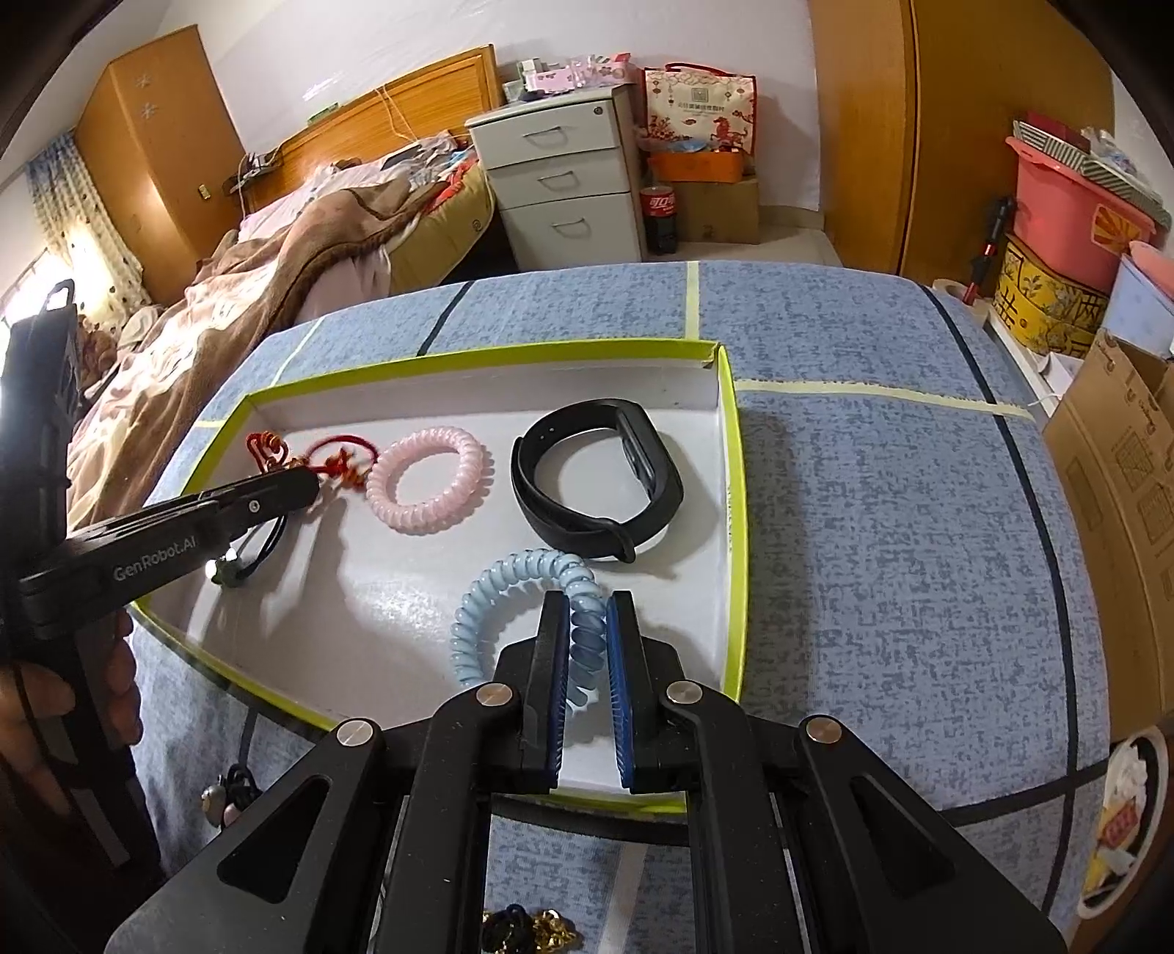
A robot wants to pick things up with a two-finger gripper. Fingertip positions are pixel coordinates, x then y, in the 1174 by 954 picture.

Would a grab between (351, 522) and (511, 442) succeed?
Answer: Yes

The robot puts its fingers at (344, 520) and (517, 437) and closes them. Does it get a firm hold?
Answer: Yes

